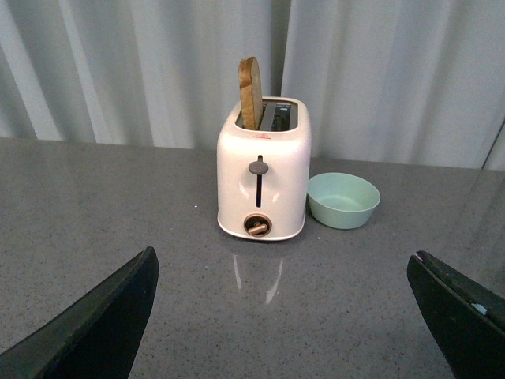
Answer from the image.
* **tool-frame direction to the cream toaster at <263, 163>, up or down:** down
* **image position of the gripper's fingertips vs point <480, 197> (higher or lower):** lower
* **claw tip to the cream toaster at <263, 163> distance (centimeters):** 27.3
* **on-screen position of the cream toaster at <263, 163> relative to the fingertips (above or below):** above
